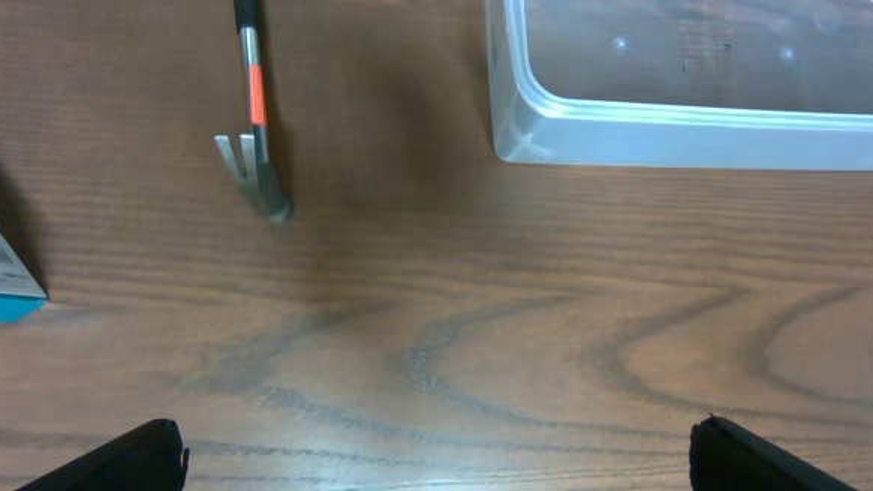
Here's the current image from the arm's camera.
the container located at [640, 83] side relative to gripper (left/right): right
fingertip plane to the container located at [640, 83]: 25.8 cm
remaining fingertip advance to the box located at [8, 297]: 12.2 cm
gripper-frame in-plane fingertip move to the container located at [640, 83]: 11.9 cm to the right, then 4.4 cm up
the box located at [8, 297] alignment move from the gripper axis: 20.4 cm to the left, then 3.6 cm down
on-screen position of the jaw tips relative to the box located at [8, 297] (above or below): below
